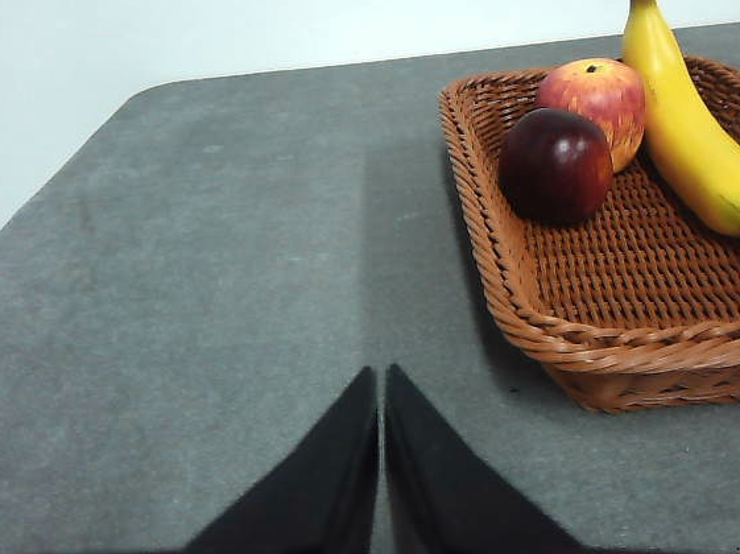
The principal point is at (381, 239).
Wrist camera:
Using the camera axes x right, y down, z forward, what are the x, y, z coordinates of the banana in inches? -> (7.0, -1.3, 12.5)
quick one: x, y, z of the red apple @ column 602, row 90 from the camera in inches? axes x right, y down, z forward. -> (5.2, -3.5, 14.1)
